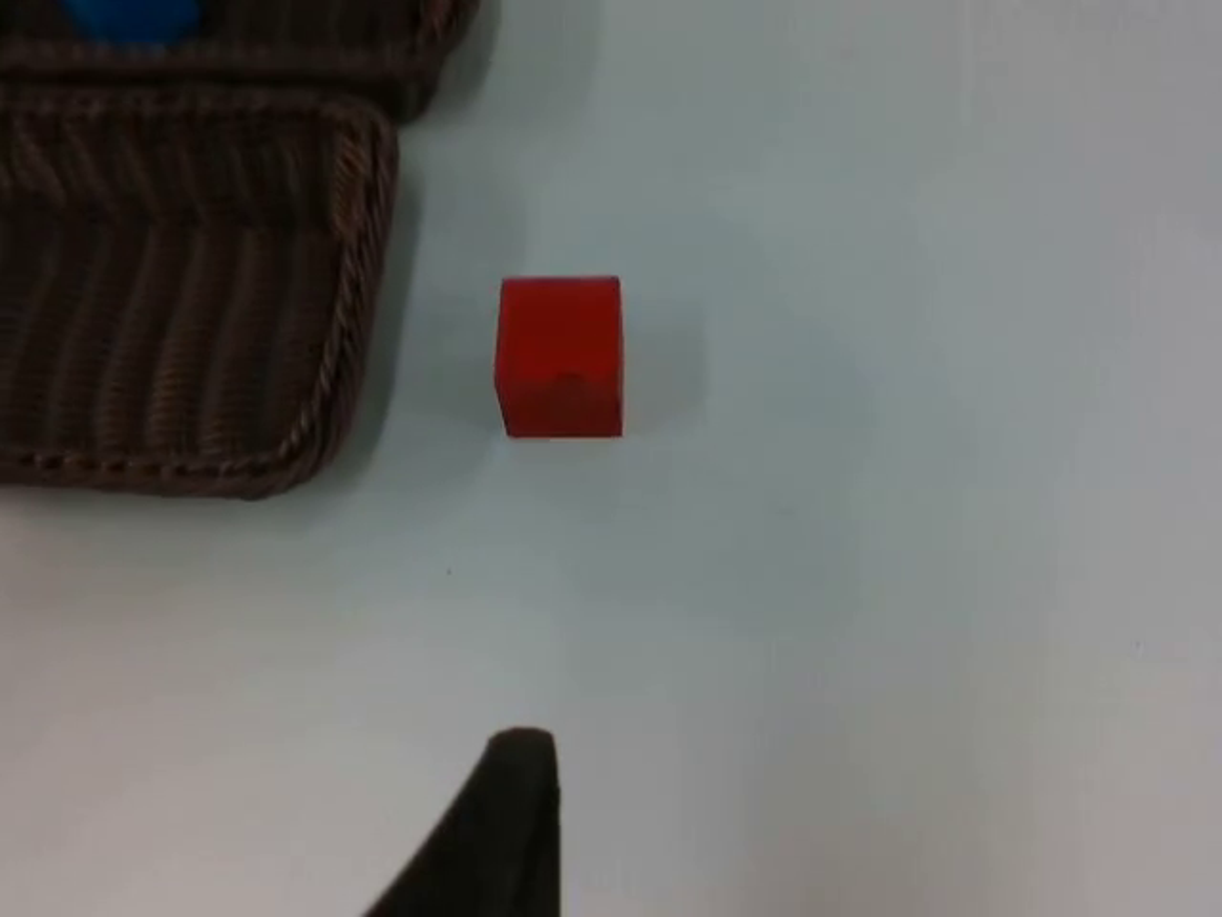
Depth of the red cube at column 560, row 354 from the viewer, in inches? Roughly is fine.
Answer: around 18 in
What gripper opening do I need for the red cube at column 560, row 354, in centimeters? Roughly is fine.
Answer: around 5 cm
